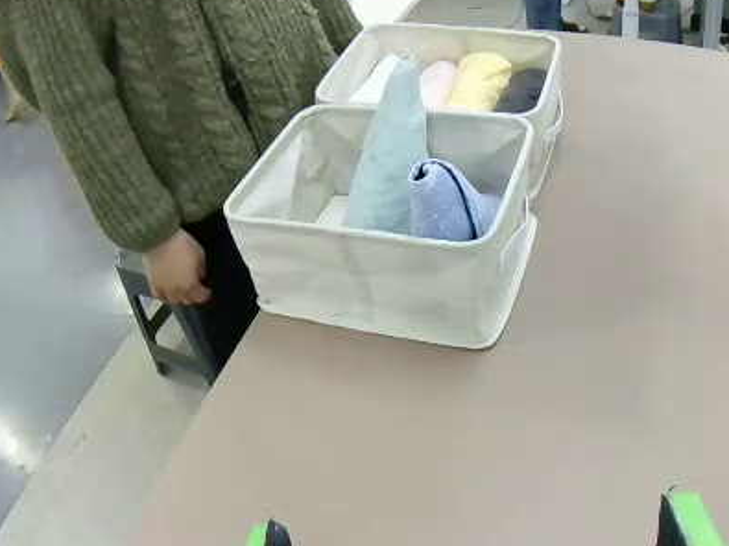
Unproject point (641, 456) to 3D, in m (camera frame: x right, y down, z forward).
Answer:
(0.244, 0.160, 0.540)

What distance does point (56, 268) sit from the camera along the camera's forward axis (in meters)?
2.393

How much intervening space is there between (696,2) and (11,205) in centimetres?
330.0

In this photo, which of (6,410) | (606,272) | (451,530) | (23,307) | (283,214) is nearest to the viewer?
(451,530)

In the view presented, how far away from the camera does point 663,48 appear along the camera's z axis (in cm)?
105.2

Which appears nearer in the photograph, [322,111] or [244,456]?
[244,456]

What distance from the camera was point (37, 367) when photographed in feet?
6.633

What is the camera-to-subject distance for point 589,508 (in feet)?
1.692

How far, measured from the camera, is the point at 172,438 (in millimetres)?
1706

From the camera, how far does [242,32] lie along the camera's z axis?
75.9 cm

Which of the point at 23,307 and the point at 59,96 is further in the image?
the point at 23,307

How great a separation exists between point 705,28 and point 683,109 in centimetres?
162.9

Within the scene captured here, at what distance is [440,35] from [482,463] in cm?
61.0

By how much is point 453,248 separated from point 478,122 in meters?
0.215

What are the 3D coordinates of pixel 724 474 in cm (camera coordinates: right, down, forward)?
(31.5, 17.3, 50.8)

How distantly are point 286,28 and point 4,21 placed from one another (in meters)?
0.360

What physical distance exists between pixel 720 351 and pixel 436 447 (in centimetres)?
30.4

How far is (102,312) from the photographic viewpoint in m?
2.151

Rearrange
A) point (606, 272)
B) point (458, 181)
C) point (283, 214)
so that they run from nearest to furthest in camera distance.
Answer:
point (458, 181)
point (606, 272)
point (283, 214)

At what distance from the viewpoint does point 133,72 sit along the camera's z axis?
701 mm

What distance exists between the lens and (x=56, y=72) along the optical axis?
623mm

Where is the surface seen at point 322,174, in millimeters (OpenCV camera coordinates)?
(-54, -125, 838)

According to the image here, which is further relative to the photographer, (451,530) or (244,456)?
(244,456)
